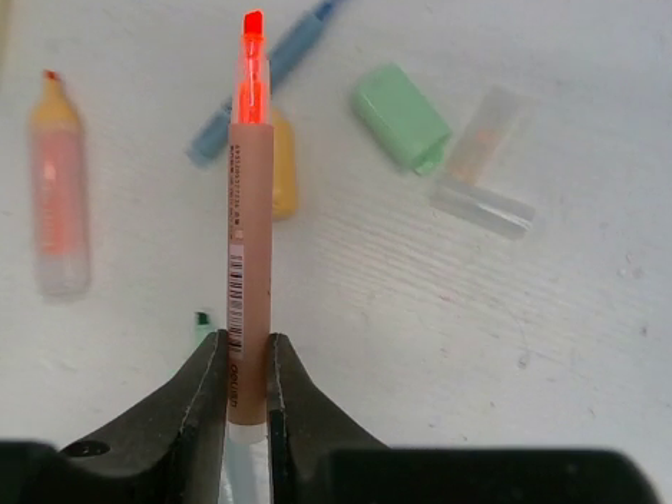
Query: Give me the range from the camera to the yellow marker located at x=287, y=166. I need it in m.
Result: 0.230
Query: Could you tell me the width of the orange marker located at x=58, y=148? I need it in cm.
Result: 2.3
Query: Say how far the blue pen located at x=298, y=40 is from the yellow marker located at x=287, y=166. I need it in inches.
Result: 2.3
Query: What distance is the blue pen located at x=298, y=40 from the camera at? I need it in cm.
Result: 24.0
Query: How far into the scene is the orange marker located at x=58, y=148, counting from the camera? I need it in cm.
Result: 25.0
